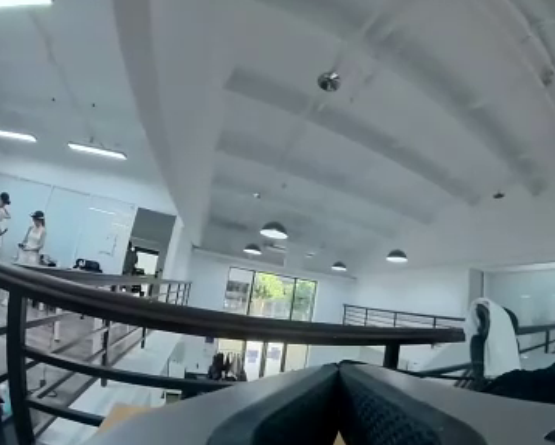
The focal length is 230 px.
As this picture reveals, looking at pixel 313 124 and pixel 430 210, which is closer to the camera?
pixel 313 124

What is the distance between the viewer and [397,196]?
4.76 metres

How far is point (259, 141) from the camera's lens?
422.7 centimetres

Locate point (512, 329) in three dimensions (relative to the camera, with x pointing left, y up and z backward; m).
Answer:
(-1.044, -0.473, -0.650)

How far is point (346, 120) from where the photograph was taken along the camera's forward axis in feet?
10.98

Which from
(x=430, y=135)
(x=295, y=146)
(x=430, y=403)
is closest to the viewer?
(x=430, y=403)

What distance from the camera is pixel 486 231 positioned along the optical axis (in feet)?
12.51

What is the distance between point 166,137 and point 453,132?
3.67 m

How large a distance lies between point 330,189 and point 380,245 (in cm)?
297.6

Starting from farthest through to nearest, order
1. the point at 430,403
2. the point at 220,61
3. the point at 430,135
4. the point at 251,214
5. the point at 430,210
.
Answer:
the point at 251,214
the point at 430,210
the point at 430,135
the point at 220,61
the point at 430,403

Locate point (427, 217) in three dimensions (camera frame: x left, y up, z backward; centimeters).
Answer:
(-383.4, 20.4, -526.9)

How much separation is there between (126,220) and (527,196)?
26.856ft

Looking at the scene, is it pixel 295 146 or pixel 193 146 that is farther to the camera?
pixel 295 146

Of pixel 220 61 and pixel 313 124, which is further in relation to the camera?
pixel 313 124

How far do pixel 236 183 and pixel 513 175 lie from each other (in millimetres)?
5736

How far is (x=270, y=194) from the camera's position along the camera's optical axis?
5.66 meters

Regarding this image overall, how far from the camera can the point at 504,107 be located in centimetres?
198.4

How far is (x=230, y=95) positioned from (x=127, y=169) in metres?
2.62

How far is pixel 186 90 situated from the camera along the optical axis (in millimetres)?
1961

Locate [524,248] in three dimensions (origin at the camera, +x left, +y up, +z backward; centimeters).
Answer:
(-472.3, -37.7, -294.1)

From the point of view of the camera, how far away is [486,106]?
2.12 meters

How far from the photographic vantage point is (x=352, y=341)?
2.564ft

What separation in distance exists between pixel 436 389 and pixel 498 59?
319.6cm
